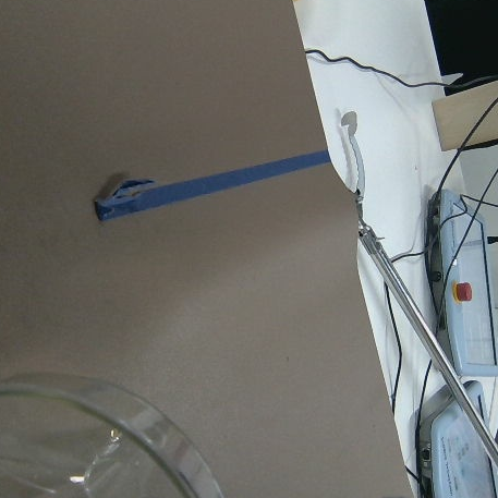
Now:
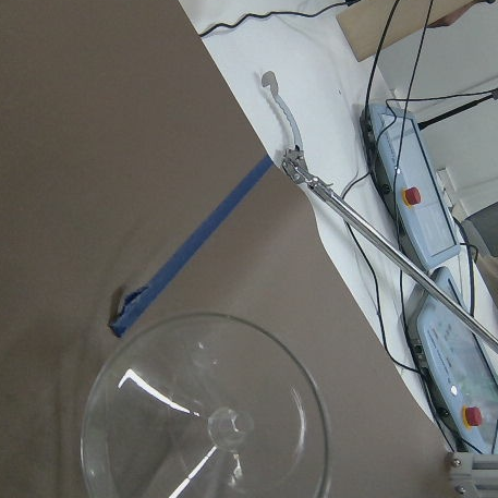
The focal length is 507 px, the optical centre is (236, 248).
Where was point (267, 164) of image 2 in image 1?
[325, 158]
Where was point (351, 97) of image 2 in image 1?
[425, 178]
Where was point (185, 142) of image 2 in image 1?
[247, 89]
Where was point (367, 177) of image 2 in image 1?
[421, 256]
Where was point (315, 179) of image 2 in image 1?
[367, 227]
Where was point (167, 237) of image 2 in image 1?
[194, 159]
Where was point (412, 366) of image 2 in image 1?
[413, 471]
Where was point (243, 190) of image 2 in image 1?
[290, 165]
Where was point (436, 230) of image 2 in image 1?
[479, 340]
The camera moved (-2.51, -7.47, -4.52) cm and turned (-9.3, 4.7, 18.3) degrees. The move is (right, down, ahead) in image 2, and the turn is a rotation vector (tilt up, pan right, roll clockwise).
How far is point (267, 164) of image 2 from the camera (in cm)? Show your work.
In image 1: (325, 158)
Lens distortion: small
Corrected for the turn = (325, 158) rotated by (9.3, -4.7, -18.3) degrees = (239, 54)
Disparity in y = 54 - 164 = -110 px
Pixels from centre = 54 - 248 = -194 px
Depth = (focal length × move down - pixels from centre × move ahead) / disparity = (507 × (-7.47) - (-194) × (-4.52)) / (-110) = (-3787.29 - 876.88) / (-110) = -4664.17 / (-110) = 42.4 cm
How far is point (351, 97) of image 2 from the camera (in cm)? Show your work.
In image 1: (425, 178)
Lens distortion: small
Corrected for the turn = (425, 178) rotated by (9.3, -4.7, -18.3) degrees = (342, 44)
Disparity in y = 44 - 97 = -53 px
Pixels from centre = 44 - 248 = -204 px
Depth = (focal length × move down - pixels from centre × move ahead) / disparity = (507 × (-7.47) - (-204) × (-4.52)) / (-53) = (-3787.29 - 922.08) / (-53) = -4709.37 / (-53) = 88.9 cm
